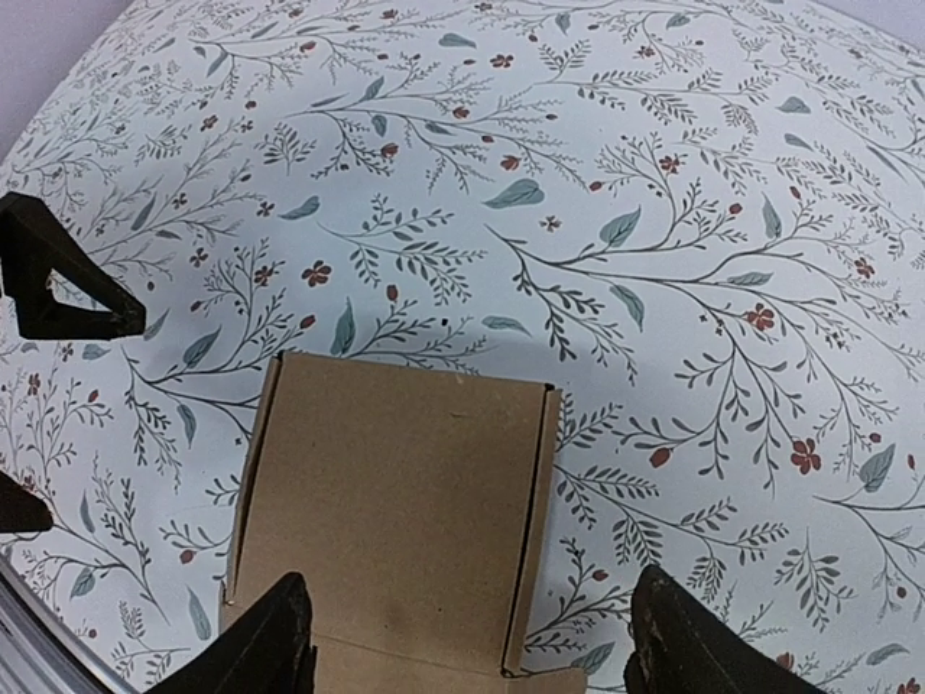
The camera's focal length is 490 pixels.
How far must the jaws travel forward to reach the level of the box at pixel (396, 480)? 7 centimeters
What direction, left or right, puts the gripper in line with the box? left
